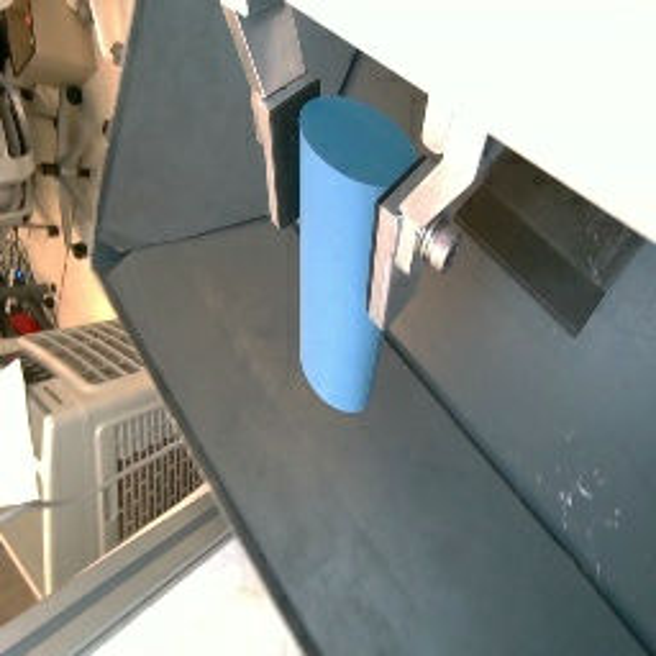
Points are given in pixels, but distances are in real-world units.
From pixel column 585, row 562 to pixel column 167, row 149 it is fifty-one centimetres.
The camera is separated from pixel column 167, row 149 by forty-five centimetres.
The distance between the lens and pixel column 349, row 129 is thirteen centimetres.
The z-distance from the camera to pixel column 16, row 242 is two hundred sixty-eight centimetres.
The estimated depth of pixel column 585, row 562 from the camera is thirty-five centimetres.
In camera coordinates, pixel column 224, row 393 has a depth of forty-two centimetres.
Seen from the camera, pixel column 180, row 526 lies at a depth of forty centimetres.
